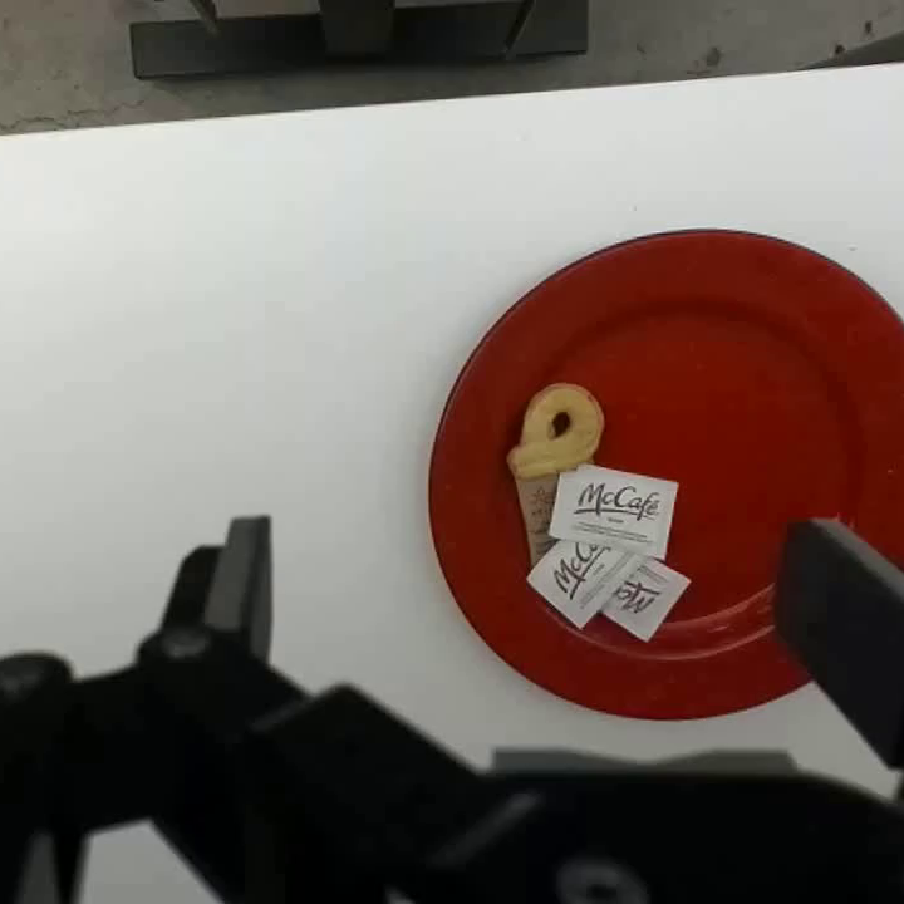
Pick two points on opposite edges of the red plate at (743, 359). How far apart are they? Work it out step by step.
Real span ≈ 26.3 cm
Edge pixels: (500, 656), (863, 284)
Span in pixels = √((863 - 500)² + (656 - 284)²) = 520 px
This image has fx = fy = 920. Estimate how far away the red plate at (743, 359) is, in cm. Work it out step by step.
Distance = focal length × real span / span in pixels = 920 × 26.3 / 520 = 46.5 cm
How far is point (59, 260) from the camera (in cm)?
47.8
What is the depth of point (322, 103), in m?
1.375
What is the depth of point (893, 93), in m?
0.447
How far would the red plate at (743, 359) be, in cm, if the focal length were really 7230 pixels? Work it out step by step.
Distance = focal length × real span / span in pixels = 7230 × 26.3 / 520 = 365.7 cm
